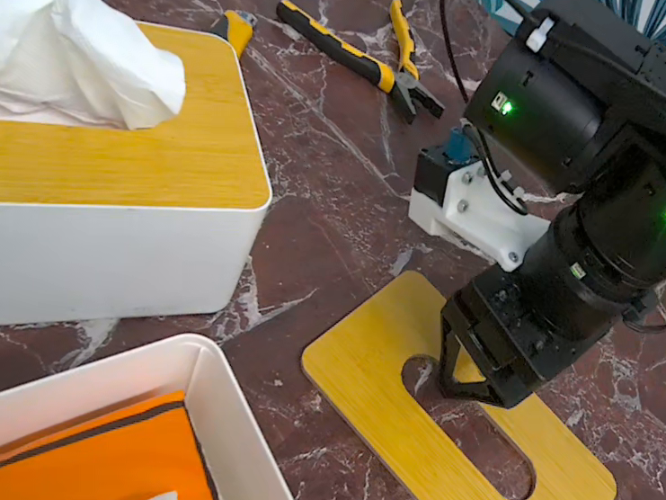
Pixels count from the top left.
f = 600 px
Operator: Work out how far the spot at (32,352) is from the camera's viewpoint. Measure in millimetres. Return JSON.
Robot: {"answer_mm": 333}
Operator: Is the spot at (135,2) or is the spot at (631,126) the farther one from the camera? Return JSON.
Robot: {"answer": "spot at (135,2)"}
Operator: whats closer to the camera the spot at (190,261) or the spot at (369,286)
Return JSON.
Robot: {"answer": "spot at (190,261)"}
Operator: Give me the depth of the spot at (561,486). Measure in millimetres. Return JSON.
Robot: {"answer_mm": 381}
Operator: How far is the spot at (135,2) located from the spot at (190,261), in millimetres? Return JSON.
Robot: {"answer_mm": 289}
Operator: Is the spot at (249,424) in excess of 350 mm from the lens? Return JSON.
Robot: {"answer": false}
